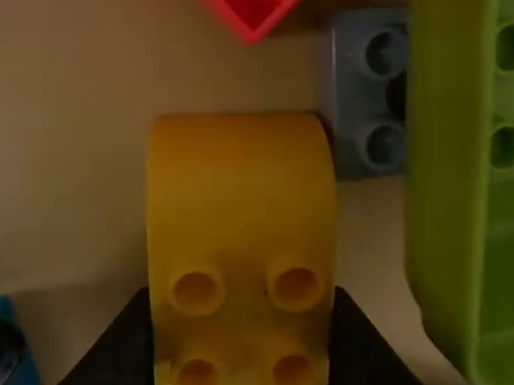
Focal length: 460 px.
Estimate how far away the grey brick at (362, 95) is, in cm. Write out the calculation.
Actual span ≈ 3.1 cm
Endpoints: (361, 179), (365, 9)
Span in pixels = √((365 − 361)² + (179 − 9)²) = 170 px
Distance = focal length × actual span / span in pixels = 460 × 3.1 / 170 = 8.4 cm
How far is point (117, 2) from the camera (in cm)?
8.6
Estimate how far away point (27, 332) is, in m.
0.10
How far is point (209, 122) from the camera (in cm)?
8.4
